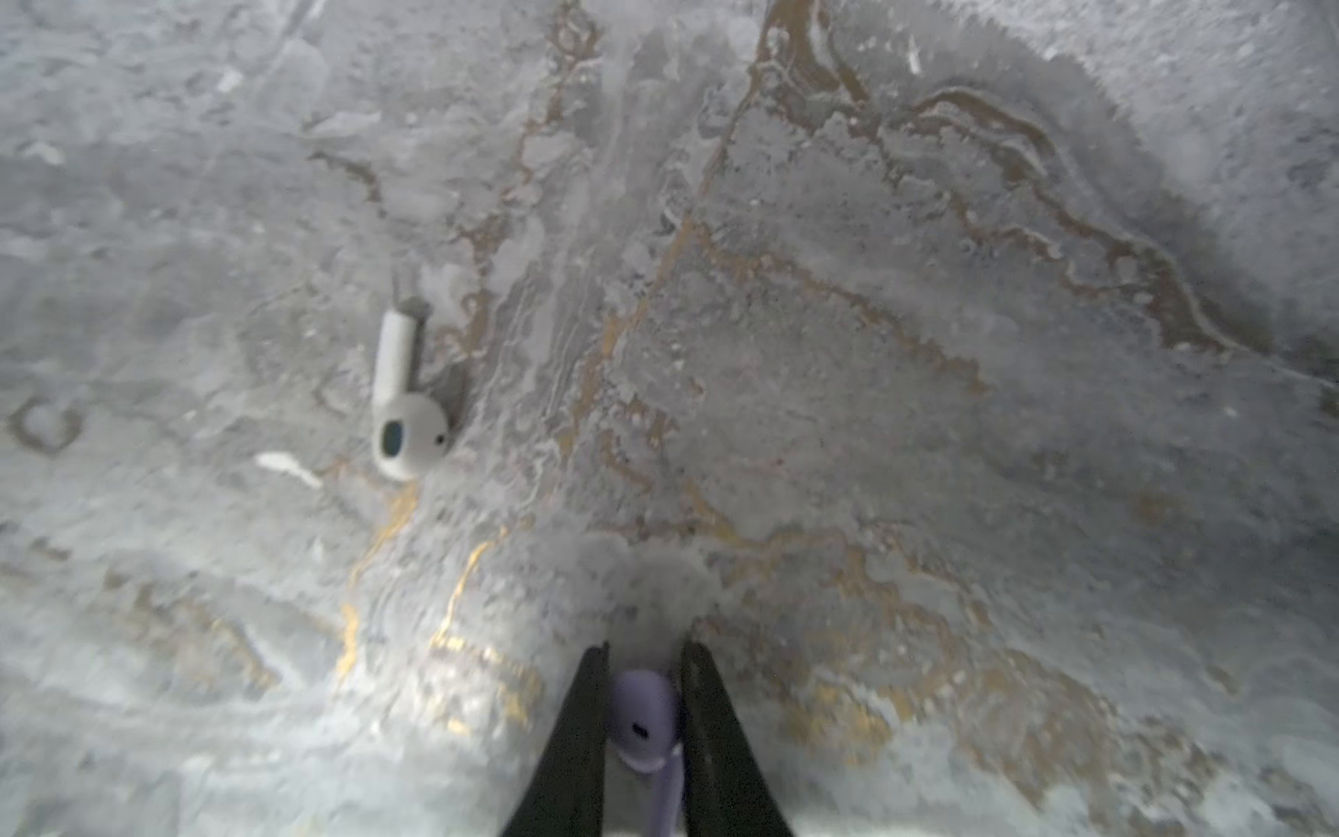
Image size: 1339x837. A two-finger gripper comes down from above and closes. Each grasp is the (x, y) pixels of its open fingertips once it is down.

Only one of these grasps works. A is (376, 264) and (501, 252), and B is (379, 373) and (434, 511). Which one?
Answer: B

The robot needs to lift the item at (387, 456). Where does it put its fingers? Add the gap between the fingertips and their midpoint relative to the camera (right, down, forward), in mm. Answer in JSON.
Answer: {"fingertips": [[348, 458], [501, 409]], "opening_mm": 32, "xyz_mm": [-45, 5, 96]}

